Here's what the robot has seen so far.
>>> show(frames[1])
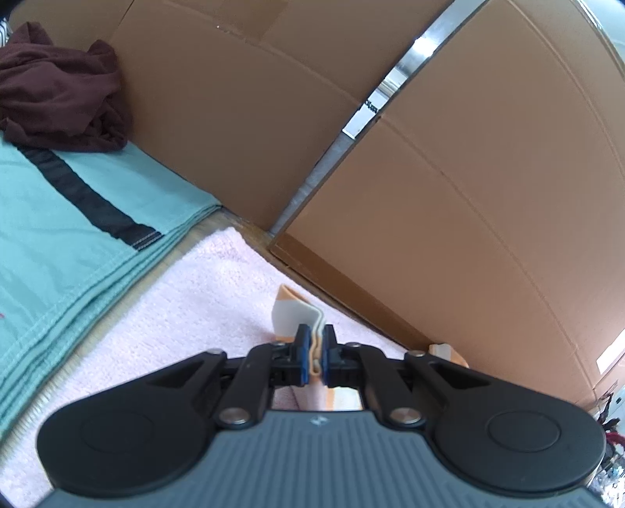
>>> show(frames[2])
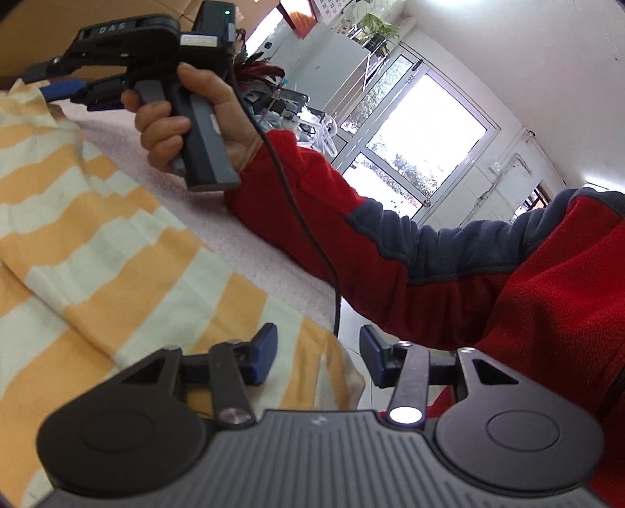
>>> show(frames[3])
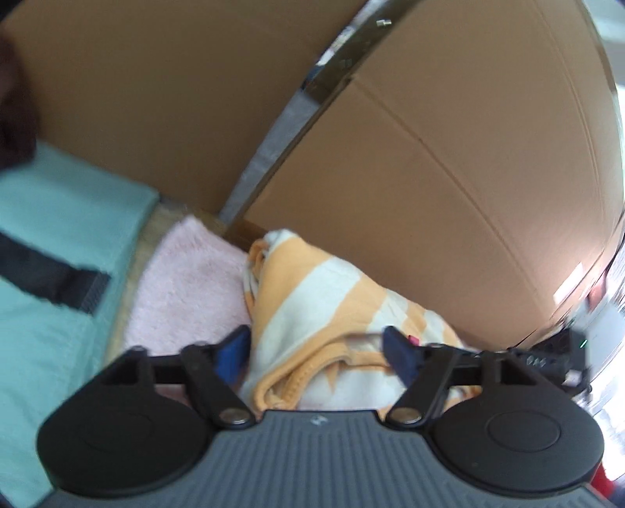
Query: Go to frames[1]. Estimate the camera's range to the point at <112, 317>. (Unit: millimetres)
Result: The range from the camera to the point at <112, 317> is 139 mm.
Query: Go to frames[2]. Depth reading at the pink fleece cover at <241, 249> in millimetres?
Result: Relative to the camera, the pink fleece cover at <241, 249> sits at a depth of 229 mm.
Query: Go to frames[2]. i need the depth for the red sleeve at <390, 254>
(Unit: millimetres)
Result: The scene depth at the red sleeve at <390, 254> is 273 mm.
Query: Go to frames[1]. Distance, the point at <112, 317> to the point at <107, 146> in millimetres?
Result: The estimated distance from the point at <107, 146> to the point at <112, 317> is 241 mm.
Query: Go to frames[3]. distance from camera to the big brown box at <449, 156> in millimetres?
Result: The distance from the camera to the big brown box at <449, 156> is 239 mm.
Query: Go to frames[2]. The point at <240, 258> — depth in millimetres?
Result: Measured from the camera, the point at <240, 258> is 217 mm away.
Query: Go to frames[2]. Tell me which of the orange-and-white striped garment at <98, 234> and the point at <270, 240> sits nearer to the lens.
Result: For the orange-and-white striped garment at <98, 234> versus the point at <270, 240>, closer to the camera is the orange-and-white striped garment at <98, 234>.
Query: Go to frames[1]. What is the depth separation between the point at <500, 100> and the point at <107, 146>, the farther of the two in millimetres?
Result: The depth of the point at <107, 146> minus the depth of the point at <500, 100> comes out to 36 mm.
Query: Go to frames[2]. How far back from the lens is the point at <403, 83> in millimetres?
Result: The distance between the camera and the point at <403, 83> comes out to 1947 mm.
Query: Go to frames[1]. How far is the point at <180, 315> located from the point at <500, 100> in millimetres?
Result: The actual distance between the point at <180, 315> and the point at <500, 100> is close to 338 mm.
